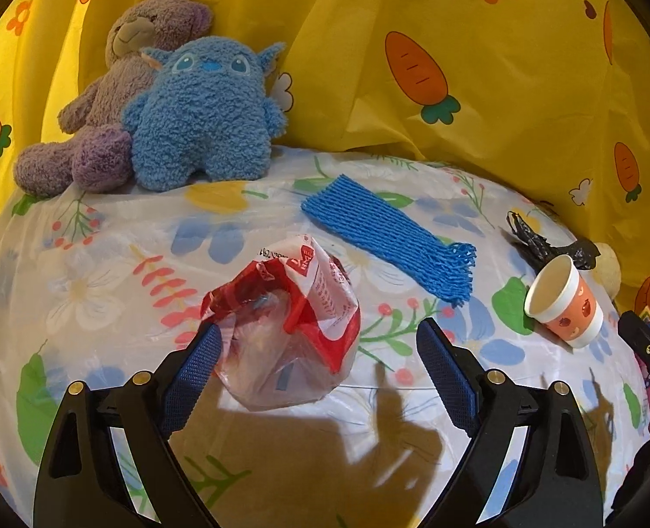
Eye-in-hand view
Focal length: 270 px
Prompt: Along the viewing direction, how far away is point (x=407, y=162)? Measure in millimeters. Digits only.
Response: 354

Prompt: Please determine how far apart point (x=359, y=257) and point (x=276, y=226) are. Measure in millimeters. Digits only.
Response: 79

Prompt: Point (x=276, y=226) is how far from the camera? Measure in millimeters. Digits only.
Response: 235

Prompt: When you look at this picture and think about how far things are from the camera, which would you say is nearer, point (x=455, y=223) or point (x=537, y=336)?
Response: point (x=537, y=336)

Prompt: What distance separates point (x=359, y=257) from the camera? Measure in millimeters. Digits only.
Response: 227

Prompt: How far is point (x=408, y=130) from me, looking through this camera? Measure in millimeters. Digits only.
Response: 377

Prompt: Point (x=391, y=298) is less than 100 millimetres from camera, true? (yes/no)
Response: no

